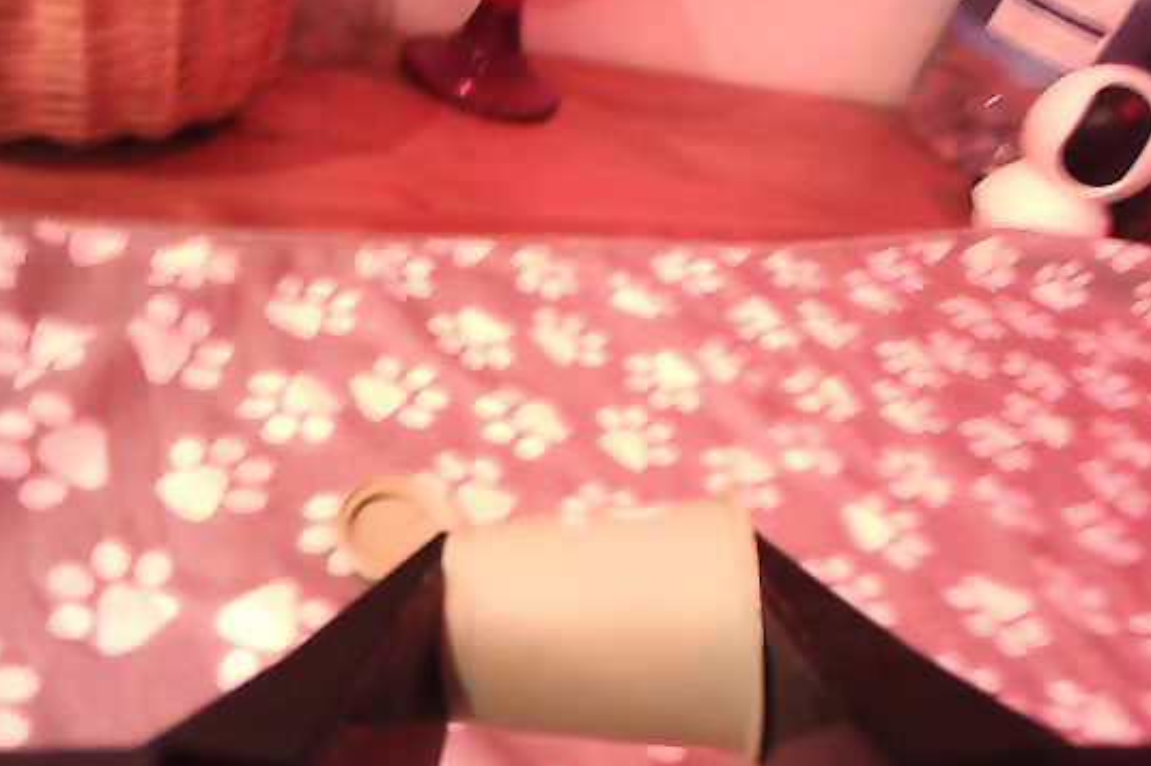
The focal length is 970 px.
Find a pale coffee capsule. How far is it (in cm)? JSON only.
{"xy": [605, 627], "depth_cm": 11.1}
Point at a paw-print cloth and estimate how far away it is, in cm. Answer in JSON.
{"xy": [177, 360], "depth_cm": 30.9}
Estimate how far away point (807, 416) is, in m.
0.398
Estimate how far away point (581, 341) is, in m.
0.389
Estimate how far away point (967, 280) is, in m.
0.545
